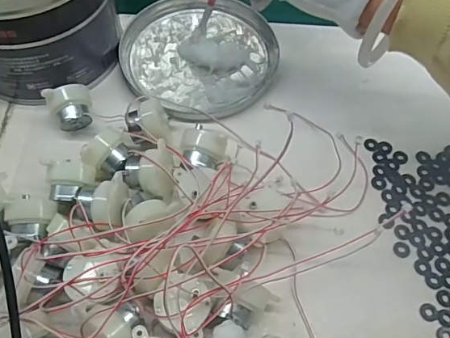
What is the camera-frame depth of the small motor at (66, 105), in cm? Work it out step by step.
Opposite edges: (42, 97), (90, 97)
Physical span across the line of sight ≈ 3.6 cm
Span in the image = 90 - 42 = 48 px
Focal length ≈ 460 px
Distance = focal length * physical span / span in the image = 460 * 3.6 / 48 = 34.5 cm
